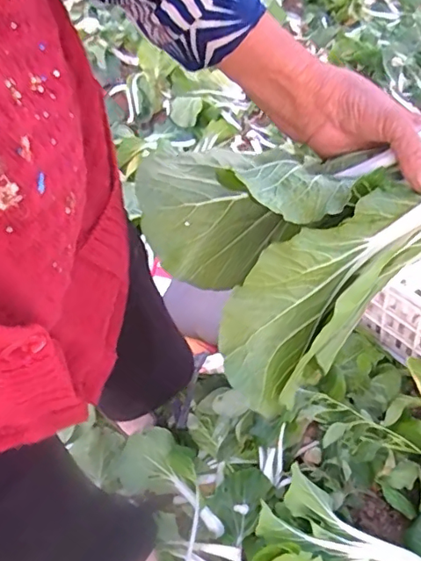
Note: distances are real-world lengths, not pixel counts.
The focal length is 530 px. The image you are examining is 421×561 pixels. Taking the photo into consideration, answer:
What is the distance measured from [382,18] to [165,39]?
70.01 inches

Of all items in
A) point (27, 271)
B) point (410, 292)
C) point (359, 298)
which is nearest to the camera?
point (27, 271)

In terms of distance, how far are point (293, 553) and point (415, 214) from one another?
638mm

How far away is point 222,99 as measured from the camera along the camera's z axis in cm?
165.5

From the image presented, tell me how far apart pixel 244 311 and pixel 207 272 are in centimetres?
5.4

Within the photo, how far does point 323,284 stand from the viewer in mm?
370

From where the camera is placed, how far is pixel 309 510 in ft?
2.83

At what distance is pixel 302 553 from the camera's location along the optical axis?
0.79 m

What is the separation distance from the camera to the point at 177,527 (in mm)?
976

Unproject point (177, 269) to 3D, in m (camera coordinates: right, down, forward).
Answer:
(-0.023, -0.007, 0.412)

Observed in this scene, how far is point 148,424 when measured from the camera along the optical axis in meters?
1.08

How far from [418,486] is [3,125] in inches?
39.60

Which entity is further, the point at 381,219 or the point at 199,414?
the point at 199,414

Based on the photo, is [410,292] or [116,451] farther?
[116,451]

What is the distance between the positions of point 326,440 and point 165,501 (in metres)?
0.33

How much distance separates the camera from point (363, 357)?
108.2 cm

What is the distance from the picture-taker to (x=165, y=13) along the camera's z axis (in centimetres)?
38.6

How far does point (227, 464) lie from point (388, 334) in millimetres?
440

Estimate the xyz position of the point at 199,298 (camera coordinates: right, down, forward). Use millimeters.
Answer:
(-16, 38, 1009)

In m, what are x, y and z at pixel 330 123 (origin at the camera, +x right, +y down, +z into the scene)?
(0.091, -0.117, 0.405)

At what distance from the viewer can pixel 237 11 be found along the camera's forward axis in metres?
0.38

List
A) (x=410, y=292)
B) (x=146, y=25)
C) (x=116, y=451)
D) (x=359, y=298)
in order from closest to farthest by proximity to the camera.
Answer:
(x=359, y=298), (x=146, y=25), (x=410, y=292), (x=116, y=451)
